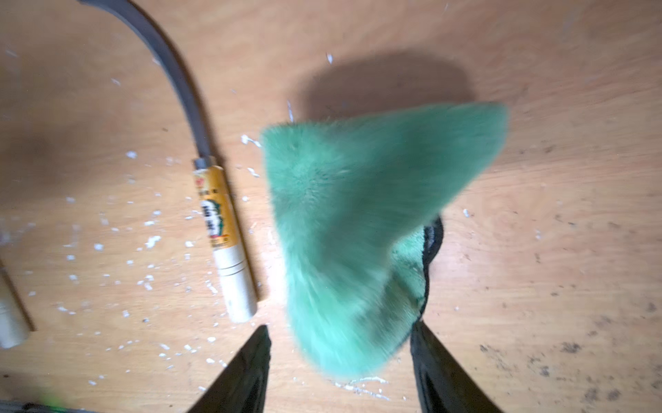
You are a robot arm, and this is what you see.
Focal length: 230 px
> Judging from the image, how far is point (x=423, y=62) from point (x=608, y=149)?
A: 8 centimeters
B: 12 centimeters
B
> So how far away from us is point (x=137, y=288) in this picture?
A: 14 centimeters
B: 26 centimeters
B
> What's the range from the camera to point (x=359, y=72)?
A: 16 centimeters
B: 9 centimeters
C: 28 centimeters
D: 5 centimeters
A
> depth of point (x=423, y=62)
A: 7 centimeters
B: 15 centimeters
B
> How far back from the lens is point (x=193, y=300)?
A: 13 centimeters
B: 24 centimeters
B
